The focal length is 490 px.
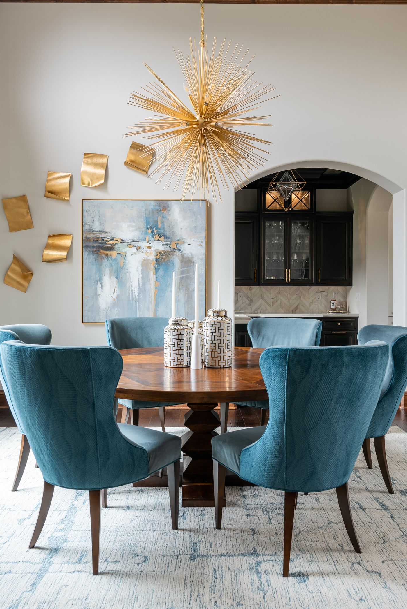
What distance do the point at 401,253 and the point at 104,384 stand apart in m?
3.41

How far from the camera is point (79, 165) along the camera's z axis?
4150mm

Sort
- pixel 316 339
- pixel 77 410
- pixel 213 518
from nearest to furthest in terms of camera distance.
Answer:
pixel 77 410 → pixel 213 518 → pixel 316 339

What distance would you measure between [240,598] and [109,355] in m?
0.94

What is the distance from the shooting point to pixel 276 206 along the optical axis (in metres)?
6.25

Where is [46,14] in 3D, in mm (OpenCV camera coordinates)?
(-1348, -2497, 4120)

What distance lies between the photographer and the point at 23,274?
4147mm

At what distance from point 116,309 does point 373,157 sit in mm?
2585

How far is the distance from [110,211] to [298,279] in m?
2.99

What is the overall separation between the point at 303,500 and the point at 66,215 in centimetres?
296

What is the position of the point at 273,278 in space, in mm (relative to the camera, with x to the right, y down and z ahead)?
(905, -339, 6263)

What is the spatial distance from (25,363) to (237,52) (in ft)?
11.7

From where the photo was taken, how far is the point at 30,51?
4128 millimetres

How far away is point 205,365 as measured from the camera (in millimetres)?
2393

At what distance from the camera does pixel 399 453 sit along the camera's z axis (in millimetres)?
3131

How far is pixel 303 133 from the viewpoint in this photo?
417 cm

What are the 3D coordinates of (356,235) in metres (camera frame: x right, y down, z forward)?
(1.98, -0.90, 6.30)

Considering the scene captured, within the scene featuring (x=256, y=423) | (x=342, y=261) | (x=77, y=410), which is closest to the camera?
(x=77, y=410)

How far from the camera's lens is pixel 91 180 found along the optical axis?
162 inches

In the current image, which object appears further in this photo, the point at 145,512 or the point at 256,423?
the point at 256,423

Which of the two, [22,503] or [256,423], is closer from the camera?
[22,503]

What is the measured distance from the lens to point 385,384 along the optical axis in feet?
7.95

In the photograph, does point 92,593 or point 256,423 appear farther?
point 256,423
